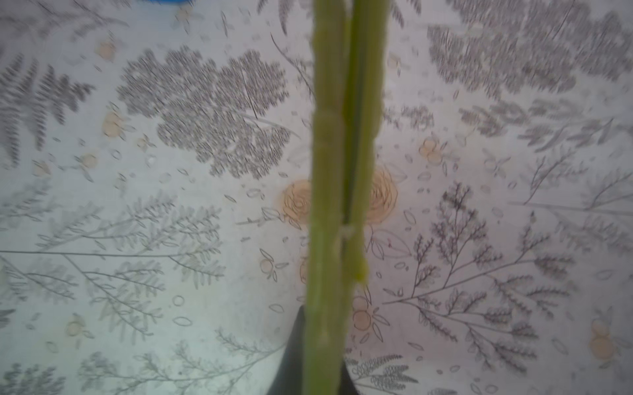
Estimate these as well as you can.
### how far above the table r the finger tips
4.1 cm

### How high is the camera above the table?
14.4 cm

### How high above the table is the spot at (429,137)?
0.0 cm

